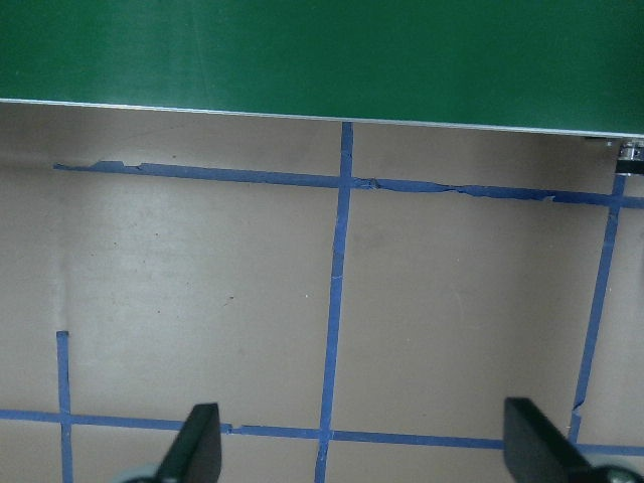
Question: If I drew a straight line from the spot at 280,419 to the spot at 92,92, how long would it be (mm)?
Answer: approximately 321 millimetres

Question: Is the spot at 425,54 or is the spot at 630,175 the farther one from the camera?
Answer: the spot at 630,175

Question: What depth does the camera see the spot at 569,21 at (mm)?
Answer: approximately 316 millimetres

